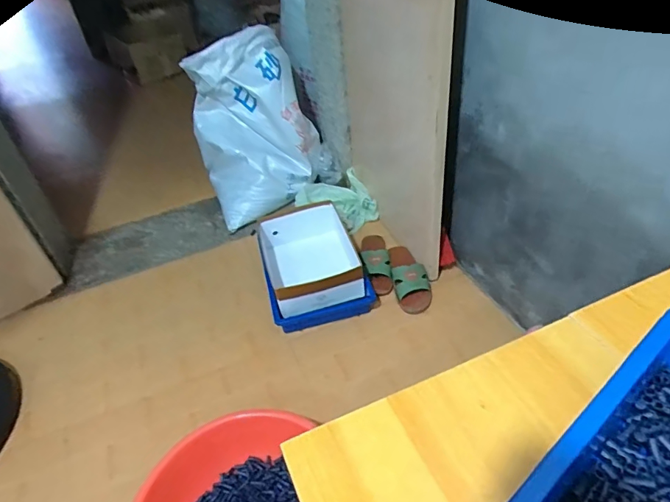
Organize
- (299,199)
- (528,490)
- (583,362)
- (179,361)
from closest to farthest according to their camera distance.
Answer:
(528,490)
(583,362)
(179,361)
(299,199)

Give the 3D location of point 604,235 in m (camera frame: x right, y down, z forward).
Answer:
(0.434, -0.025, 0.731)

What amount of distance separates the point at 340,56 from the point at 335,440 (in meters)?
1.127

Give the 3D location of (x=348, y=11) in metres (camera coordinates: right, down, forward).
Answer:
(0.035, -0.609, 1.156)

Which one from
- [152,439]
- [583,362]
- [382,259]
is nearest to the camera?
[583,362]

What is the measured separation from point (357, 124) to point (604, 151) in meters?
0.772

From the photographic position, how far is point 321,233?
4.045 ft

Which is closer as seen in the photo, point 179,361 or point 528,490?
point 528,490

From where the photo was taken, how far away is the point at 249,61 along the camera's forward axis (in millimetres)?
1273

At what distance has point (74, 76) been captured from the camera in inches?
93.56

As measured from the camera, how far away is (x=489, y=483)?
0.326 m

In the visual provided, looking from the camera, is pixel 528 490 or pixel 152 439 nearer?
pixel 528 490

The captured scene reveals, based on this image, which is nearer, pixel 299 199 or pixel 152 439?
pixel 152 439

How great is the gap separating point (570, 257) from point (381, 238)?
534mm

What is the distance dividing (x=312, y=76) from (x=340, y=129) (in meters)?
0.205

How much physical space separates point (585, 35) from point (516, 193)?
12.51 inches

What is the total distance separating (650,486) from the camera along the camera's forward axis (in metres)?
0.297

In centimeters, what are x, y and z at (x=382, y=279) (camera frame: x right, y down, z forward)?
(11.9, 7.1, 114.3)

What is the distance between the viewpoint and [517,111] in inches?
32.38

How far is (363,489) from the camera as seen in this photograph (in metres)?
0.331

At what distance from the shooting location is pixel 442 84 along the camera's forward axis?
82.8 centimetres

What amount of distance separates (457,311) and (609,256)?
377 mm

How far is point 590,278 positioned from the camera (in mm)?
779
